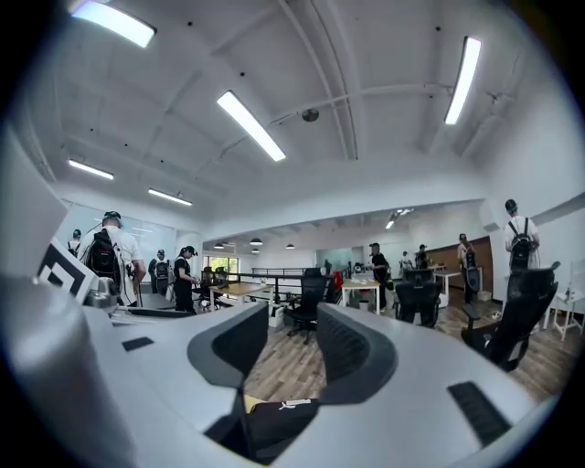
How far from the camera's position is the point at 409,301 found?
48.85 inches

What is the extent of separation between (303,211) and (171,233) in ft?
13.525

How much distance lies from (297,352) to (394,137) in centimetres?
415.9

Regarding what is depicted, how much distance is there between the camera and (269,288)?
281.1 cm

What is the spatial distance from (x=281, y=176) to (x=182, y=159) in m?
2.647

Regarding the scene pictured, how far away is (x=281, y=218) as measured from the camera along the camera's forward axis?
3265 millimetres

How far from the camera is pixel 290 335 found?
81.47 inches

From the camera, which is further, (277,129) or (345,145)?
(345,145)

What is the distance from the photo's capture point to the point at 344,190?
8.987ft

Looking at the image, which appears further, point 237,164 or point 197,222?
point 197,222

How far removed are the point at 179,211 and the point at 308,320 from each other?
4.902 m

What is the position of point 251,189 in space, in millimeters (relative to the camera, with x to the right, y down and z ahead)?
(-1300, -1328, 3846)

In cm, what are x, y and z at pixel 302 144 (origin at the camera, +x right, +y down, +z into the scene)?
(13.2, -189.0, 258.9)

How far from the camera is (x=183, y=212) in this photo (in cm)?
382.5

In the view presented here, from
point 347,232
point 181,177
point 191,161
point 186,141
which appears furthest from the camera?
point 347,232

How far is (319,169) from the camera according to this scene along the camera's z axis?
305.1cm

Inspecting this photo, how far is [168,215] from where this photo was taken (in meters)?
3.414

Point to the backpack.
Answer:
[279,420]
